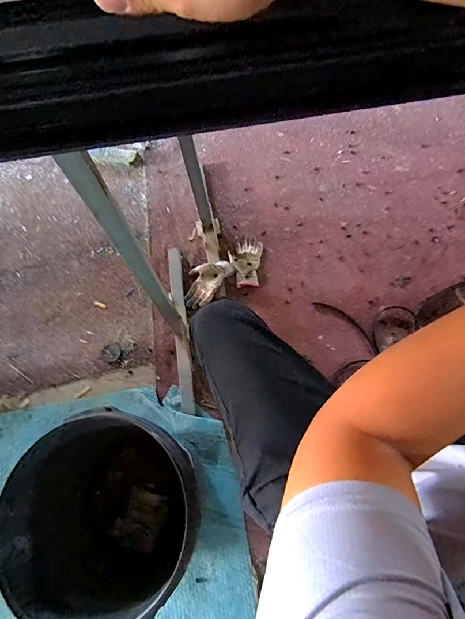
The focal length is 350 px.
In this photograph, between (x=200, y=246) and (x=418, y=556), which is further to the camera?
(x=200, y=246)

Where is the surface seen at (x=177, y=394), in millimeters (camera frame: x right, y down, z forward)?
(-169, 269, 1070)

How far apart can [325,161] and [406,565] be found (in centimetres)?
151.8

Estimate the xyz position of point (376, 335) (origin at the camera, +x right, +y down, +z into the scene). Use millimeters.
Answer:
(472, 86, 1116)

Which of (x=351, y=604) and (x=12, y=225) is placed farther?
(x=12, y=225)

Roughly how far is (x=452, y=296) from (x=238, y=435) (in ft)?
3.307

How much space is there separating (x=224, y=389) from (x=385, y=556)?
1.216 ft

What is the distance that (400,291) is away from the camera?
45.65 inches

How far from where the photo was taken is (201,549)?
3.006 feet

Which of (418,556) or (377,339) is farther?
(377,339)

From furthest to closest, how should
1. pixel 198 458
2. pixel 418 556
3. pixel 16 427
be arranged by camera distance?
pixel 16 427 > pixel 198 458 > pixel 418 556

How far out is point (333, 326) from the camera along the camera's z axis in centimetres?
113.4

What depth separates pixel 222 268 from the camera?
1.210m

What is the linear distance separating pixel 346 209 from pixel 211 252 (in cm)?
54.8

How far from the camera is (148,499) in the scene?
939mm

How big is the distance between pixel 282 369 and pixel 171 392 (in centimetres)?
63.7

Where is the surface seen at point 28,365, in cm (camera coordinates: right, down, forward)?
(-67.3, 18.7, 116.0)

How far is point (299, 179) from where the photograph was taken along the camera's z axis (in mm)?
1424

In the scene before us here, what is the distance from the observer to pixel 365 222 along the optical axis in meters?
1.299

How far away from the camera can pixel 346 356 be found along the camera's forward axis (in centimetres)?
109.1

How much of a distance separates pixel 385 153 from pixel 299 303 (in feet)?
2.575

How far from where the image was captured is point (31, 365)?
1.159 meters

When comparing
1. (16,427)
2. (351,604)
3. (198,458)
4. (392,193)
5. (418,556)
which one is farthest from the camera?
(392,193)
